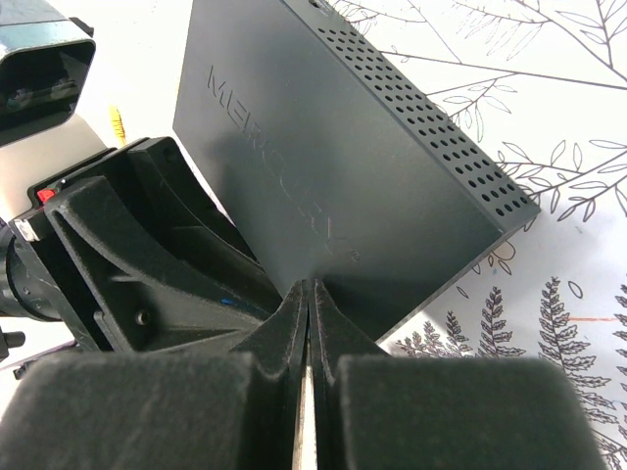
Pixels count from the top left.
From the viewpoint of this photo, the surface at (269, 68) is 139mm away.
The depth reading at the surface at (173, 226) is 179mm.
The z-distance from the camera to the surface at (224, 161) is 180mm.
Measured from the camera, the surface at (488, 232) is 96mm away.
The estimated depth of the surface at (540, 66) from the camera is 99mm.
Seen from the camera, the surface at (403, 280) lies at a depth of 120mm.
